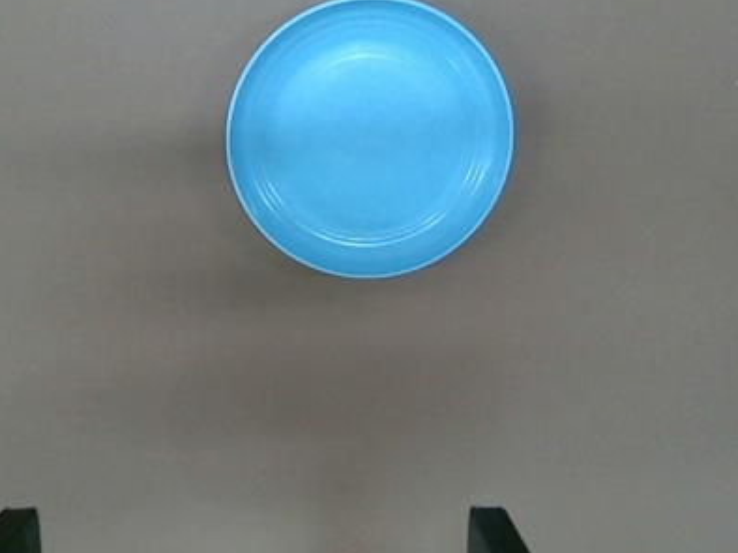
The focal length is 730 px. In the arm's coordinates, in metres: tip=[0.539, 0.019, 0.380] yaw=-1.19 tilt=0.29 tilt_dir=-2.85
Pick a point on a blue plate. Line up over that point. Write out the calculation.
Blue plate: pixel (368, 132)
Spot straight below the gripper: (299, 137)
Offset right in the image ≈ 0.049 m
Offset up in the image ≈ 0.003 m
Image right, in the arm's axes = (cos(yaw), sin(yaw)) = (cos(-1.19), sin(-1.19)) = (0.372, -0.928)
Image up, in the arm's axes = (-sin(yaw), cos(yaw)) = (0.928, 0.372)
Move = offset right × image right + offset up × image up = 0.049 × (0.372, -0.928) + 0.003 × (0.928, 0.372) = (0.021, -0.044) m
Goal = tip + move = (0.539, 0.019) + (0.021, -0.044) = (0.560, -0.025) m
Distance to move = √(0.021² + (-0.044)²) = 0.049 m
Lined up already (within 0.02 m)? 0.049 ≥ 0.02, so no
